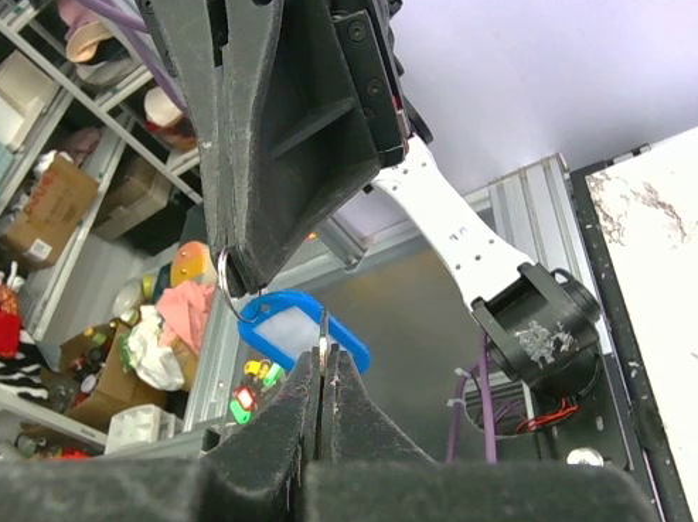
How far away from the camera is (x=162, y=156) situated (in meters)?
2.59

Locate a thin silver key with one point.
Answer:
(323, 326)

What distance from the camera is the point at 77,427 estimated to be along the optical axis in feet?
6.09

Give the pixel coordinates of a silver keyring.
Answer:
(228, 272)

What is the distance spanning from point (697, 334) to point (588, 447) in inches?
5.39

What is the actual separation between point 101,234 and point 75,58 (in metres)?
0.91

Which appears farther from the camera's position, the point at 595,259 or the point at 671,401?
the point at 595,259

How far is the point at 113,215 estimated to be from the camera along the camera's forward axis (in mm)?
2623

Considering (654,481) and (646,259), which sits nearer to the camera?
(654,481)

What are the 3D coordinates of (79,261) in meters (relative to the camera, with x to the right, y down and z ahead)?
(-1.220, 0.001, 2.515)

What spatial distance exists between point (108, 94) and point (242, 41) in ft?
7.88

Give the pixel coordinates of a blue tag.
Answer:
[298,338]

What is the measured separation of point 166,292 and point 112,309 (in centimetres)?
71.4

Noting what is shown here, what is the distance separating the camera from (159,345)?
6.138ft

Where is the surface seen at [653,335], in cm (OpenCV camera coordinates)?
(27.5, 6.8, 49.5)

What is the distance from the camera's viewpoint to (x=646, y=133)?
652 mm

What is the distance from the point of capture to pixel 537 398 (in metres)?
0.52

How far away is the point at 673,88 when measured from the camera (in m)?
0.61

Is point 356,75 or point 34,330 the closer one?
point 356,75

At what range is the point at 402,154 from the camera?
19.1 centimetres
